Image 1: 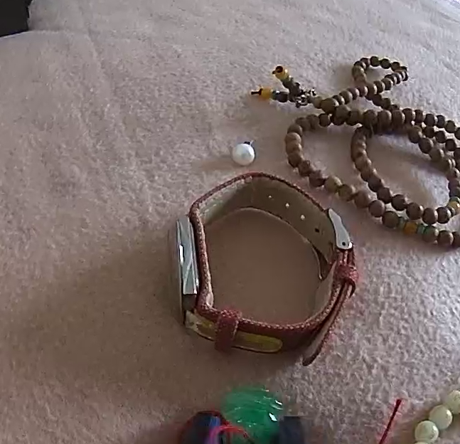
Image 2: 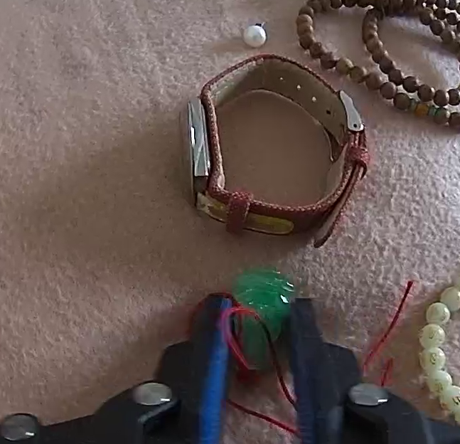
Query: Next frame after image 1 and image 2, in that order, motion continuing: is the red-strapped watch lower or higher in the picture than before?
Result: Higher
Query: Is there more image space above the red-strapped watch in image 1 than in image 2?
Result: Yes
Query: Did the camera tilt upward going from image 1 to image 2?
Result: No
